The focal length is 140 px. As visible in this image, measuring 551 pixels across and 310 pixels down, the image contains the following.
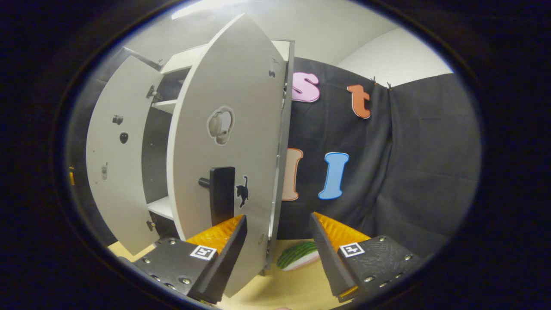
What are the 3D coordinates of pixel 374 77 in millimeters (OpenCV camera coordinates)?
(779, -726, 698)

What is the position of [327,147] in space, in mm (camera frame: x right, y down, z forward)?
(275, -63, 700)

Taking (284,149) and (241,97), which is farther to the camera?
(284,149)

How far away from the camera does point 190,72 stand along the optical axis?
0.315 ft

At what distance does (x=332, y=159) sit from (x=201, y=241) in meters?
0.734

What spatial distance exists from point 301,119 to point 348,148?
32.9 cm

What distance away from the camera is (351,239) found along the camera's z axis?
81mm

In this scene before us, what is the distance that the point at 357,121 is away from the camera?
0.700 metres

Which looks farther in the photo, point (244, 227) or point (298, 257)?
point (298, 257)

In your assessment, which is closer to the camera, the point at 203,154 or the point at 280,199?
the point at 203,154

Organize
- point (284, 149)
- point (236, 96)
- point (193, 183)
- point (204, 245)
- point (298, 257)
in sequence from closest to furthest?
1. point (204, 245)
2. point (193, 183)
3. point (236, 96)
4. point (284, 149)
5. point (298, 257)

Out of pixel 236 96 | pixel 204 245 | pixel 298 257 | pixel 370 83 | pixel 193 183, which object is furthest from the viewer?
pixel 370 83

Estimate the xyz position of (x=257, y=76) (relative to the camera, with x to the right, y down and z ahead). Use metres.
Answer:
(-0.033, -0.168, 0.209)

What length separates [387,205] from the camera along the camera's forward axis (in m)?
0.661

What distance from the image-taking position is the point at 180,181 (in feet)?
0.347

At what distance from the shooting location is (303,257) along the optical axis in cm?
46.2

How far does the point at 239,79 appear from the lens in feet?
0.545

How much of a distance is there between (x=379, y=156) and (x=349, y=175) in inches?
10.26

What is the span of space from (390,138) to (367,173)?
345 millimetres

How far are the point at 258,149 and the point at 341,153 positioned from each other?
609 mm

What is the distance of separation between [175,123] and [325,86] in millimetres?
814

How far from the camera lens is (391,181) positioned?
0.677m

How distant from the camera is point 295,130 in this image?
0.676 meters
